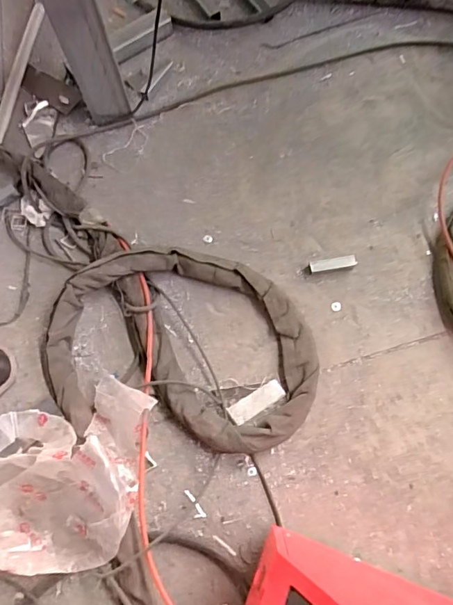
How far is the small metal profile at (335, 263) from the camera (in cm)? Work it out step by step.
Edge pixels: (308, 268), (357, 260)
Real size ≈ 9.0 cm
Apparent size = √((357 - 308)² + (268 - 260)²) = 50 px
Focal length ≈ 460 px
Depth = focal length × real size / apparent size = 460 × 9.0 / 50 = 82.8 cm
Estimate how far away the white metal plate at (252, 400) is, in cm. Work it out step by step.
Edge pixels: (231, 419), (281, 386)
Real size ≈ 10.3 cm
Apparent size = √((281 - 231)² + (419 - 386)²) = 60 px
Depth = focal length × real size / apparent size = 460 × 10.3 / 60 = 79.0 cm
